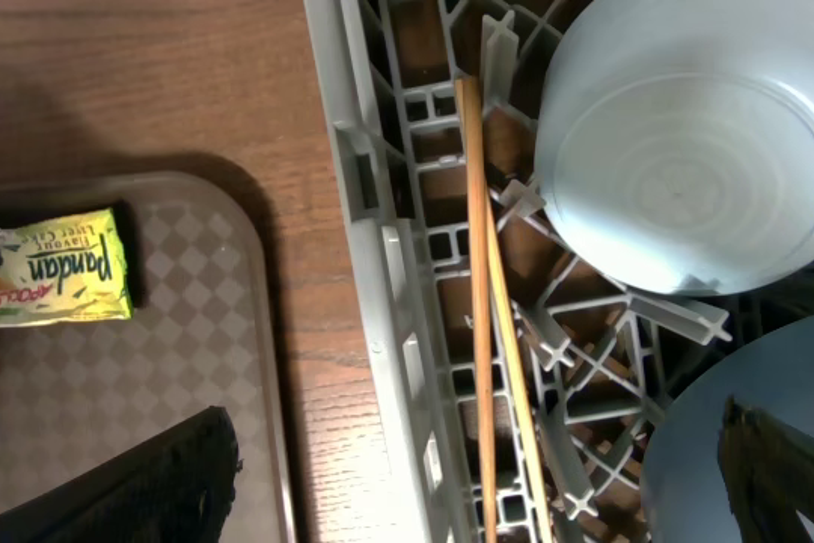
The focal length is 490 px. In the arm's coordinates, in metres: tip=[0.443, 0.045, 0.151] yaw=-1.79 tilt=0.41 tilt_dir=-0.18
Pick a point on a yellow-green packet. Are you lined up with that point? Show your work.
Yellow-green packet: pixel (58, 264)
Where the gripper would land: (473, 340)
Gap right in the picture ≈ -0.210 m
Gap up in the picture ≈ 0.034 m
Picture right, in the arm's axes = (cos(yaw), sin(yaw)) = (cos(-1.79), sin(-1.79)) = (-0.217, -0.976)
Picture up, in the arm's axes = (-sin(yaw), cos(yaw)) = (0.976, -0.217)
Move = gap right × picture right + gap up × picture up = -0.210 × (-0.217, -0.976) + 0.034 × (0.976, -0.217) = (0.079, 0.198) m
New position = tip + move = (0.443, 0.045) + (0.079, 0.198) = (0.522, 0.243) m
Distance to move = √(0.079² + 0.198²) = 0.213 m
Lined up (within 0.02 m)? 0.213 ≥ 0.02, so no
